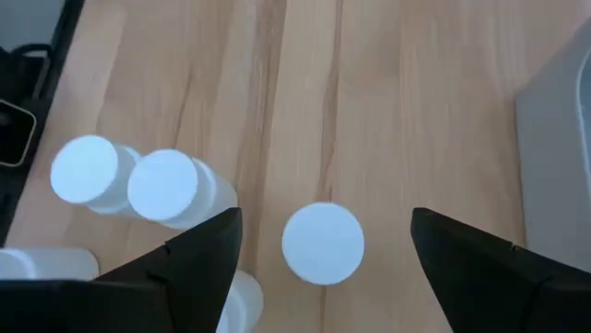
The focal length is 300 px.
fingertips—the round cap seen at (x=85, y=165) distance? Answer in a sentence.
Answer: The gap is 122 millimeters.
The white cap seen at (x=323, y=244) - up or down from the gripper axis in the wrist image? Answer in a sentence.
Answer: That's a move down.
